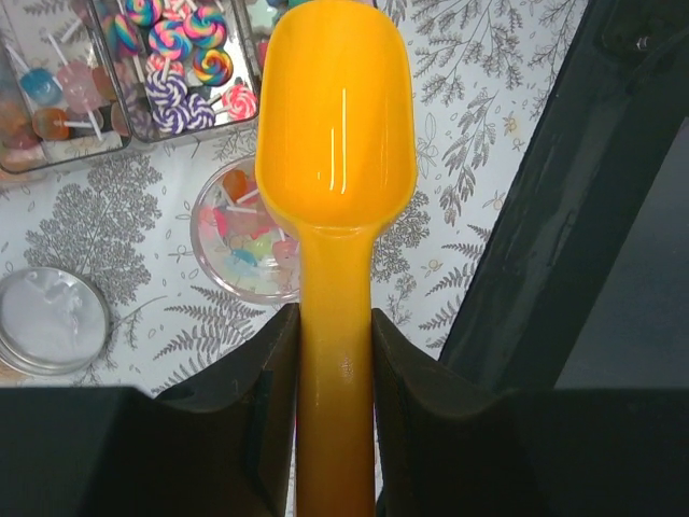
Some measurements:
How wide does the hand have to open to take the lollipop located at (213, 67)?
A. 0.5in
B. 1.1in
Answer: B
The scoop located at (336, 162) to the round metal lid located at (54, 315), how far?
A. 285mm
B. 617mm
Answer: A
